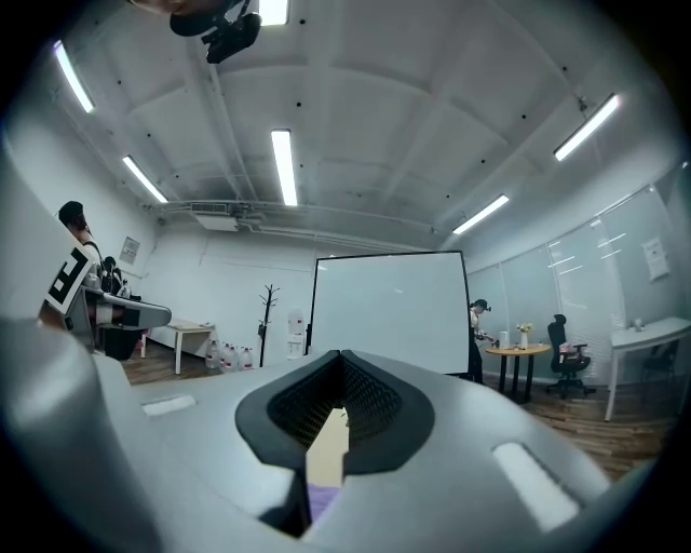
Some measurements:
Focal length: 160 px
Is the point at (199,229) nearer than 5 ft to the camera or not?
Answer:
No.
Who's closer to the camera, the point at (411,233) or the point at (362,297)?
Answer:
The point at (362,297).
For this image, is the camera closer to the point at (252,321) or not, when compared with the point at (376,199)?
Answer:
Yes.
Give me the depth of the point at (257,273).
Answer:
10.2 ft.
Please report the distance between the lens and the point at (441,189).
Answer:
9.2 ft.
